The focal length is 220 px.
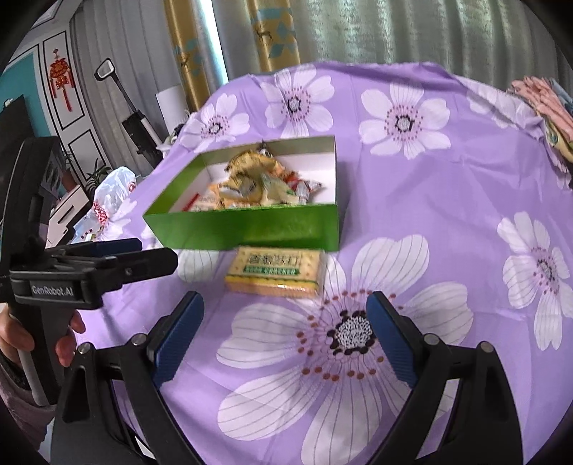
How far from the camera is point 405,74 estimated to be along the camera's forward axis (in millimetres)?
359

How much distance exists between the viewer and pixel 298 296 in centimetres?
21.4

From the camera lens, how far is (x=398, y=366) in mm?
68

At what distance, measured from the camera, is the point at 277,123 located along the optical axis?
58.4cm

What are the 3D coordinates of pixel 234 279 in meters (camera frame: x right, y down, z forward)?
(-0.058, 0.050, 0.229)

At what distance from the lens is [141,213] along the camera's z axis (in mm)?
407

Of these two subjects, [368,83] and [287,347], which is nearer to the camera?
[287,347]

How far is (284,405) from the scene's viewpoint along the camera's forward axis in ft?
0.454

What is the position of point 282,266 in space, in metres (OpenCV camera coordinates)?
(-0.005, 0.035, 0.231)

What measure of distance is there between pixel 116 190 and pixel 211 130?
1.568ft

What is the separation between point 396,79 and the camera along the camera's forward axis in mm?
390

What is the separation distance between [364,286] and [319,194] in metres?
0.176

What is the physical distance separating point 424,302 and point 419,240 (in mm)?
82

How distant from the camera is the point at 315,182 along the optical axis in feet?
1.088

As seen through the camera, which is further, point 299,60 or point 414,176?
point 299,60

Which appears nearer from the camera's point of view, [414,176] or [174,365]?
[174,365]

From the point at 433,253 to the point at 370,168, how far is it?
0.214 meters

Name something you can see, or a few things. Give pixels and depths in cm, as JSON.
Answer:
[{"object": "green box", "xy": [251, 227], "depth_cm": 24.6}, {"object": "white plastic bag", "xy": [111, 200], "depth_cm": 66.3}, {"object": "yellow soda cracker pack", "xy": [276, 272], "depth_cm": 22.7}]
